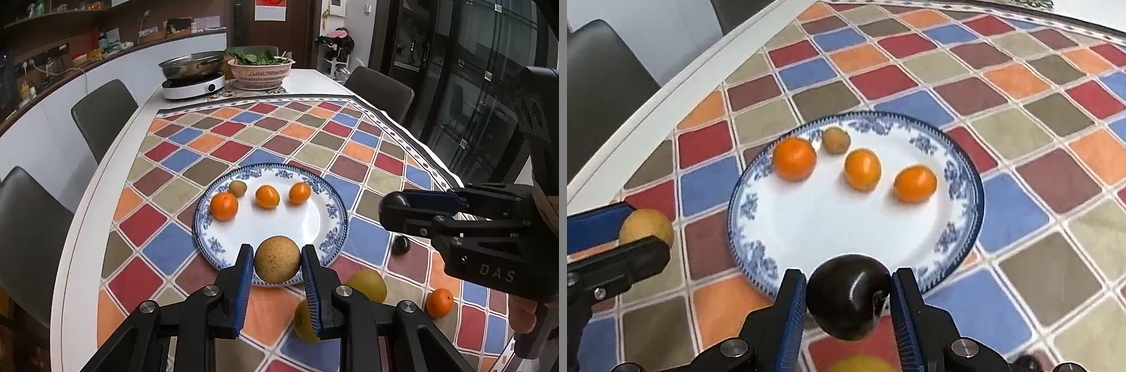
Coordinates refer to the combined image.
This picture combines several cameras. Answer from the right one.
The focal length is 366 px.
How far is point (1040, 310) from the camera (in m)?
0.224
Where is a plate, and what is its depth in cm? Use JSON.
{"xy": [837, 224], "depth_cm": 29.8}
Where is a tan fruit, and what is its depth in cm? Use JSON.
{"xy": [646, 227], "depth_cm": 14.4}
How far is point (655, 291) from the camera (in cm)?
27.6
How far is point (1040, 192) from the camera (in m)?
0.293
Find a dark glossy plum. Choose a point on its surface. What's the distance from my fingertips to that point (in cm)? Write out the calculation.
Where the fingertips would meet: pixel (851, 282), depth ≈ 12.9 cm
Dark glossy plum: pixel (847, 296), depth ≈ 11.1 cm
Forward = object depth - fingertip depth = 11.1 - 12.9 = -1.8 cm
Right of the fingertips ≈ -0.1 cm
Down from the fingertips ≈ 0.0 cm
Straight-line distance = √(forward² + right² + down²) = √((-1.8)² + (-0.1)² + 0.0²) = 1.8 cm
